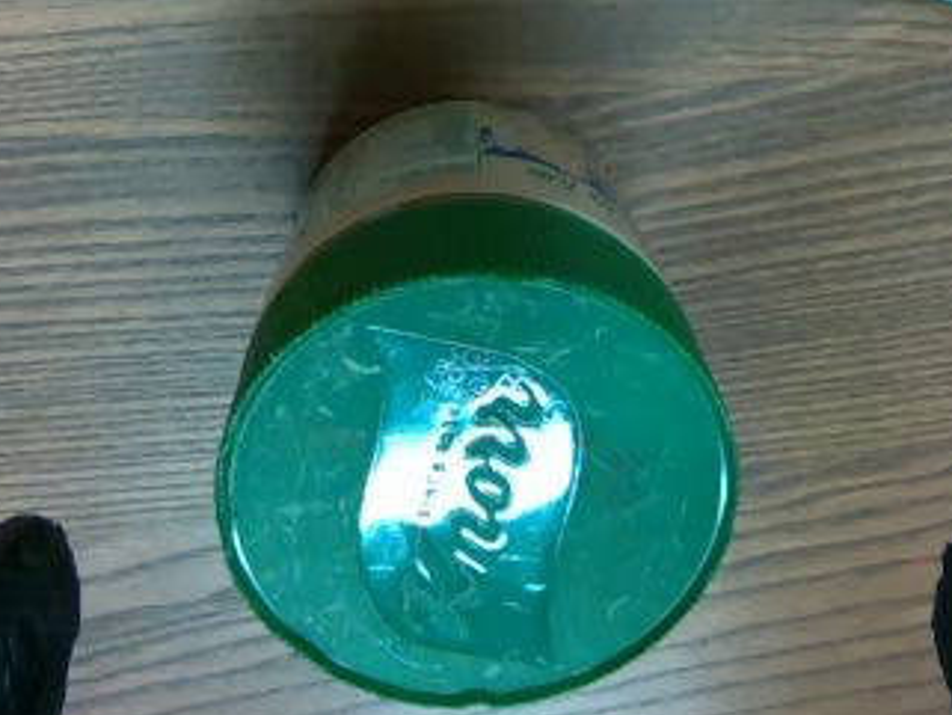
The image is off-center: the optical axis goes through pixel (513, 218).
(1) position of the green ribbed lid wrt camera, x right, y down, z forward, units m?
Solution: (-0.004, 0.031, 0.116)
